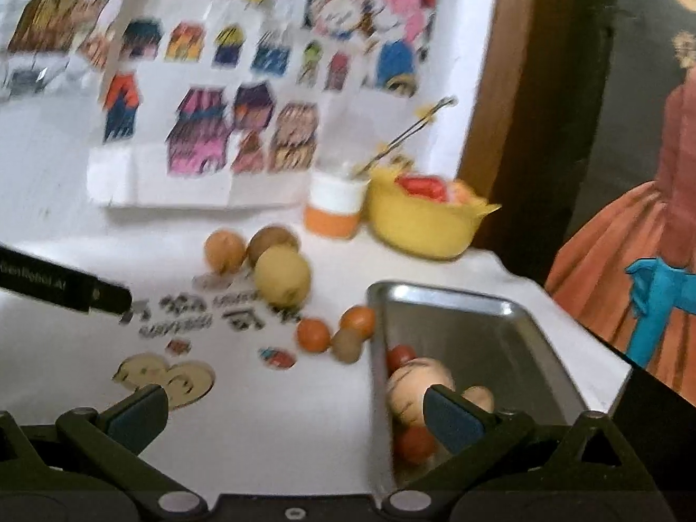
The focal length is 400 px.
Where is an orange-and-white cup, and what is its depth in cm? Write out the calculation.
Position in the image: (336, 196)
Endpoints: (329, 237), (342, 168)
Span in the image = sqrt((342 - 329)^2 + (237 - 168)^2) = 70 px
Actual span: about 10.0 cm
Depth = focal length * actual span / span in the image = 400 * 10.0 / 70 = 57.1 cm
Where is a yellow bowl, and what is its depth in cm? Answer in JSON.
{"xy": [424, 227], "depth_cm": 52.4}
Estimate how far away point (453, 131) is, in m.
0.65
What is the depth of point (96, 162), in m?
0.39
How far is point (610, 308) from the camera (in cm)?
62.7
